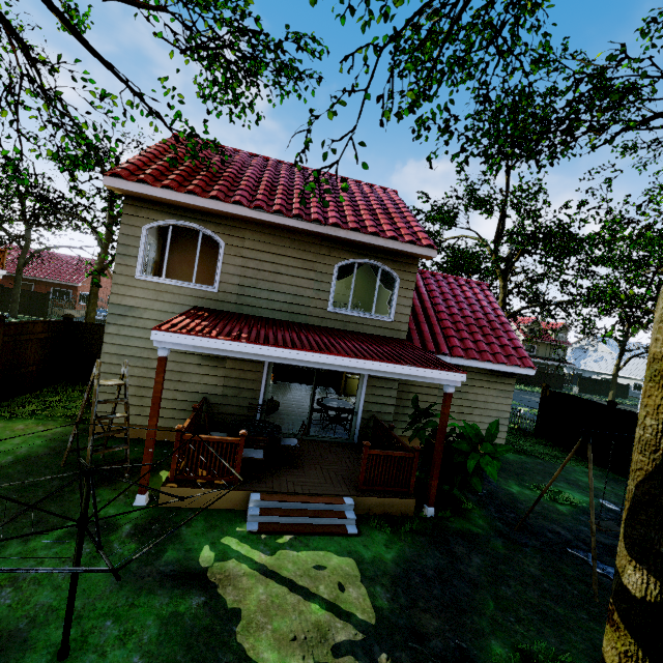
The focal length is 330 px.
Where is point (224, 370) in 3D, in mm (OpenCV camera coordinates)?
(-2888, 1046, 8930)

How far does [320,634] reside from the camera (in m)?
4.00

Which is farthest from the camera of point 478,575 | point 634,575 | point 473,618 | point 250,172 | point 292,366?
point 292,366

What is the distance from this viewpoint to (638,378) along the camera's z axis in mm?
48656

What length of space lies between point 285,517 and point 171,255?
9.20m

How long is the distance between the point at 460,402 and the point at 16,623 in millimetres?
11353

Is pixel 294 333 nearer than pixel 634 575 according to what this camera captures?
No

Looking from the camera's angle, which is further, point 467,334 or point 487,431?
point 467,334

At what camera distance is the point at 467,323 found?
40.6ft

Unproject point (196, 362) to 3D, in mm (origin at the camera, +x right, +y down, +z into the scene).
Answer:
(-3575, 808, 8766)

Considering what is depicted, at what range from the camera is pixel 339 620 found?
13.9 feet

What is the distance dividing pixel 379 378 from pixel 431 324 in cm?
325

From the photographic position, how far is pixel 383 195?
12188 millimetres

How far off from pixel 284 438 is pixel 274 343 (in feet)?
9.10

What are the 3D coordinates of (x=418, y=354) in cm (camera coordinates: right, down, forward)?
(203, 55, 778)

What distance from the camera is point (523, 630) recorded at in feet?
14.9

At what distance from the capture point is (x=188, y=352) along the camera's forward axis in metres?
8.71

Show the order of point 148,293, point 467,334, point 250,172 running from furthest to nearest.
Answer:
point 467,334 → point 250,172 → point 148,293

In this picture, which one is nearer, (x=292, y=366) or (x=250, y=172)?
(x=250, y=172)

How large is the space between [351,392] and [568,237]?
1304 centimetres

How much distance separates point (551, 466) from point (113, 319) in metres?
14.3

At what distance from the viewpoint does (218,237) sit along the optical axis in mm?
8719

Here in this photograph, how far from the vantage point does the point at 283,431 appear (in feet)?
32.0
